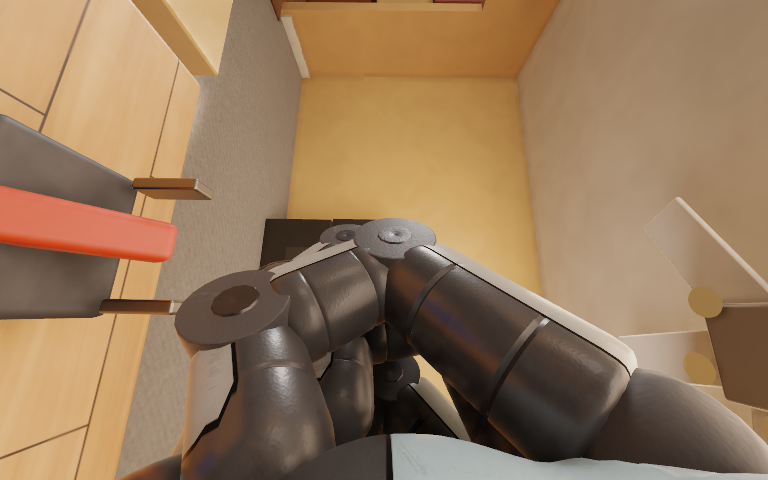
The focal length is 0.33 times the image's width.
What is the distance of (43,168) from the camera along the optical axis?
198mm

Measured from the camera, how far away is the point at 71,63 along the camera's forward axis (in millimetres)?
281

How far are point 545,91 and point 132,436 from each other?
3.992 meters

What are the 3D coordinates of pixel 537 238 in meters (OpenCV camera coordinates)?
(1.629, -0.016, 2.964)

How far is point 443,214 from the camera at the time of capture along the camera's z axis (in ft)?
10.057

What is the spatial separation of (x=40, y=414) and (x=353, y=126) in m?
3.444

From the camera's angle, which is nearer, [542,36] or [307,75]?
[542,36]

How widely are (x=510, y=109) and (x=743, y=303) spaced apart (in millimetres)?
3010

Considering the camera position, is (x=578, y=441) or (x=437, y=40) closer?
(x=578, y=441)

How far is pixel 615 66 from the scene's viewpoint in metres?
1.979

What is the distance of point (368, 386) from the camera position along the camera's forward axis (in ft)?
0.256

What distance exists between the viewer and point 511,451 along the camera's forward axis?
62 millimetres

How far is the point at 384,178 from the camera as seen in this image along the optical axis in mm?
3177

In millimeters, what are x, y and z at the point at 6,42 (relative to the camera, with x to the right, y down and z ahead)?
(-315, -165, 233)

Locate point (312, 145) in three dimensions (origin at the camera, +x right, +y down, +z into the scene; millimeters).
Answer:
(-841, -1112, 3287)

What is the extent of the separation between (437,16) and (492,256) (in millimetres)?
2493

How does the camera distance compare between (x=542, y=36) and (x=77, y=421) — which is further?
(x=542, y=36)

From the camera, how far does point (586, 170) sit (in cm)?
225.0

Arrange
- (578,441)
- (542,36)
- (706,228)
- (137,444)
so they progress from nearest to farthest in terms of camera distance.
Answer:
1. (578,441)
2. (706,228)
3. (137,444)
4. (542,36)

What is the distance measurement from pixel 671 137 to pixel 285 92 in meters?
3.167

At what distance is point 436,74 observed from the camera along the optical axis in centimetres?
348.0

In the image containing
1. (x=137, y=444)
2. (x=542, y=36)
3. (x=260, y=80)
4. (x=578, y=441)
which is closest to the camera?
(x=578, y=441)

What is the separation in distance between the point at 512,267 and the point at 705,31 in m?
2.034
